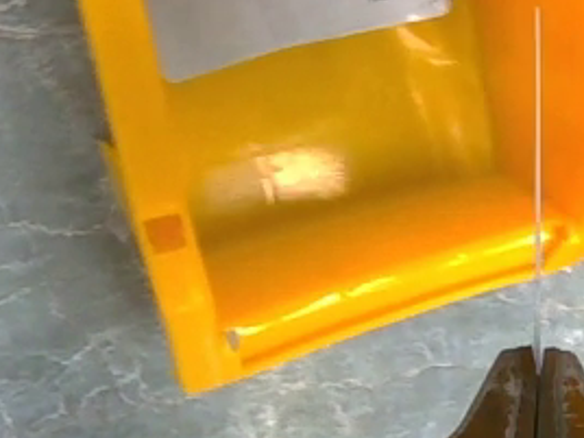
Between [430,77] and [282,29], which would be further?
[430,77]

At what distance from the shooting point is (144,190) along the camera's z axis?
19.1cm

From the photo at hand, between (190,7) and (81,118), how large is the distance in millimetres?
41

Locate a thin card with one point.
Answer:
(537, 162)

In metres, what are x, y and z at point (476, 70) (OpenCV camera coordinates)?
(0.054, -0.044, 0.279)

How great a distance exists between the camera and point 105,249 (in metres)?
0.269

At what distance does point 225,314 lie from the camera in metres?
0.236

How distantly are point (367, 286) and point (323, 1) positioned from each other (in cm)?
7.5

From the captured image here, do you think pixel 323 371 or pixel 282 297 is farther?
pixel 323 371

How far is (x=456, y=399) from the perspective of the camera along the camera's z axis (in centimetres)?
30.9

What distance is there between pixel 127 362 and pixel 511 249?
109 millimetres

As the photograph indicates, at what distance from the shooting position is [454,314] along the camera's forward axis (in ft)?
0.993

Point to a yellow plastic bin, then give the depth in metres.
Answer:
(354, 282), 0.243 metres

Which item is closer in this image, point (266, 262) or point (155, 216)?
point (155, 216)

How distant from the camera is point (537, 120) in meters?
0.243

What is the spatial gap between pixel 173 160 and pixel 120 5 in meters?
0.029

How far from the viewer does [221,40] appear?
0.250m

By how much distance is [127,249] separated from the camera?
10.65 inches

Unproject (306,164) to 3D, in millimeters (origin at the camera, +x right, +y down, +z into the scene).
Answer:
(5, -15, 273)
